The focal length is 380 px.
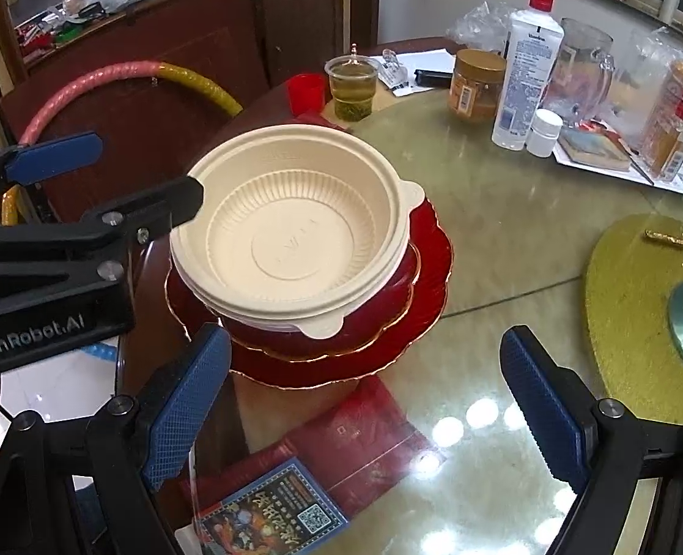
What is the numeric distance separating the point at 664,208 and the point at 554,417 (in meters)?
0.480

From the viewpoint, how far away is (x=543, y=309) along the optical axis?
309 millimetres

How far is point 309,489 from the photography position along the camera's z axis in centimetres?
21.3

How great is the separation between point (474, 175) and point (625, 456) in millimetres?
398

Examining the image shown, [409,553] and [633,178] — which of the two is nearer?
[409,553]

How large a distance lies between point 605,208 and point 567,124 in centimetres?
13.9

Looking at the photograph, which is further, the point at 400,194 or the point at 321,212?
the point at 321,212

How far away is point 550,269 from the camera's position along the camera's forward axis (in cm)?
33.3

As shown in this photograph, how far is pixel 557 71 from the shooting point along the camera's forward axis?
14.98 inches

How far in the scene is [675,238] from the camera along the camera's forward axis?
316 mm

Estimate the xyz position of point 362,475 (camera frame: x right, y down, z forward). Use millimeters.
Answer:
(12, 130, 223)

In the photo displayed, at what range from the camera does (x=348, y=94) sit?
1.457 ft

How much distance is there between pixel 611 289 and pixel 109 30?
1172mm

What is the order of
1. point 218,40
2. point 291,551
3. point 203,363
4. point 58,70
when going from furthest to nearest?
1. point 218,40
2. point 58,70
3. point 291,551
4. point 203,363

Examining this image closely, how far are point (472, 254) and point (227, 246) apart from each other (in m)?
0.225

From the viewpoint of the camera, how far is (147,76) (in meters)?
0.835

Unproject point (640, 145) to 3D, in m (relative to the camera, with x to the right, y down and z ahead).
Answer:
(0.434, -0.178, 0.396)

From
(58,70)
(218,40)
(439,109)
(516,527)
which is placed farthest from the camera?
(218,40)

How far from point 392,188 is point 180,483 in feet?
0.827

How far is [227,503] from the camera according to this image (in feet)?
0.675

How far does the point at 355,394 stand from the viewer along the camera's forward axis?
255mm

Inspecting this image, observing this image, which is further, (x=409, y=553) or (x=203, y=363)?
(x=409, y=553)

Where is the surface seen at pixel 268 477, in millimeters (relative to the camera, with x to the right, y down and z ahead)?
(-48, 130, 218)
